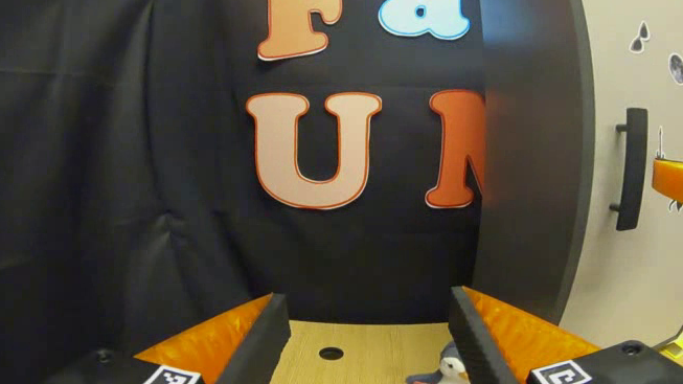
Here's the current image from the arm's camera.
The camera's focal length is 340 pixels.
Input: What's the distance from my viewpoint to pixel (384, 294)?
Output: roughly 34.5 inches
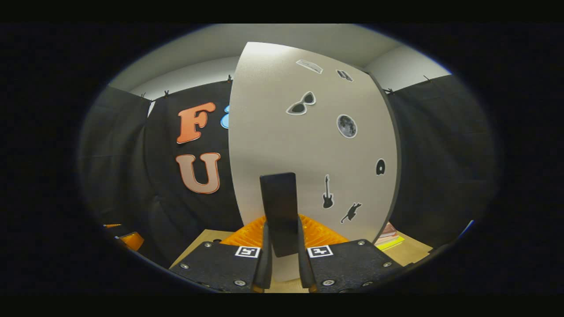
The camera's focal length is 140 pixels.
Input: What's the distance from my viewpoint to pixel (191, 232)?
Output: roughly 27.3 inches
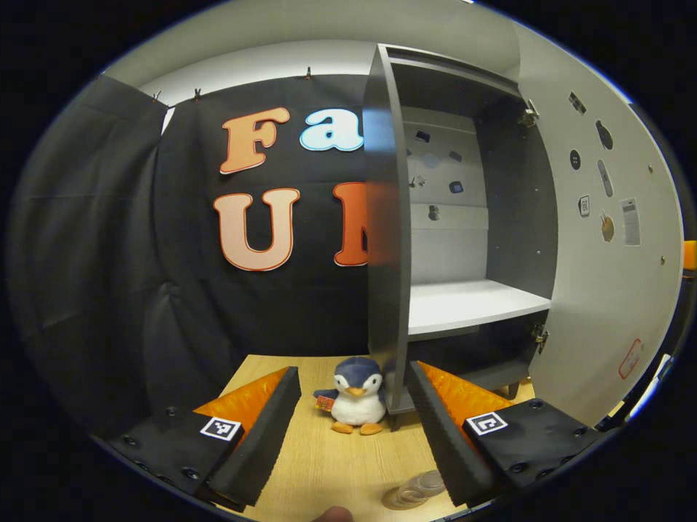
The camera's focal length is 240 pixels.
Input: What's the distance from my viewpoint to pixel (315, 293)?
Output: roughly 32.0 inches
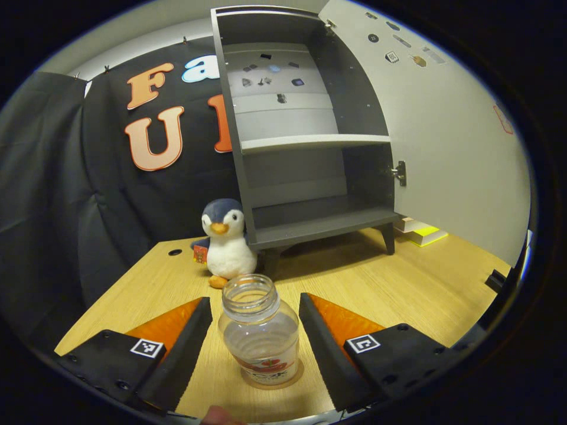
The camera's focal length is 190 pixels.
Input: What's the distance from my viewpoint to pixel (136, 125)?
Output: roughly 24.1 inches
